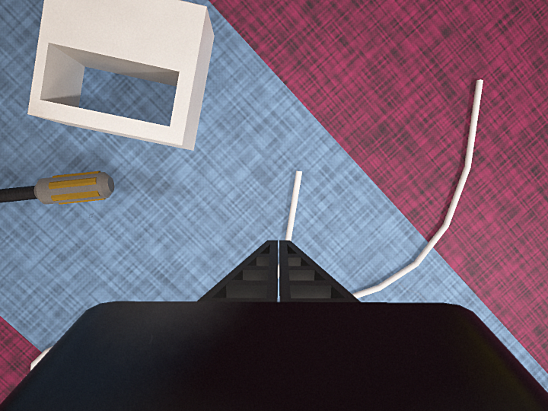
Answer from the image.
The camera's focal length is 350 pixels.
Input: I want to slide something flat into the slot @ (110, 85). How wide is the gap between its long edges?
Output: 2.7 centimeters
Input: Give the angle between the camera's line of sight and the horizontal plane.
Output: 84°
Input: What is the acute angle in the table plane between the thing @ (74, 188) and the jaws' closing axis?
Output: 6°
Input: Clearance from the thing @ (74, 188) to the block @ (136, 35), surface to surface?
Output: 2.2 centimeters
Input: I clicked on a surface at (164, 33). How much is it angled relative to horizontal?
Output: 0°
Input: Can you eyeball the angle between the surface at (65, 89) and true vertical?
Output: 0°
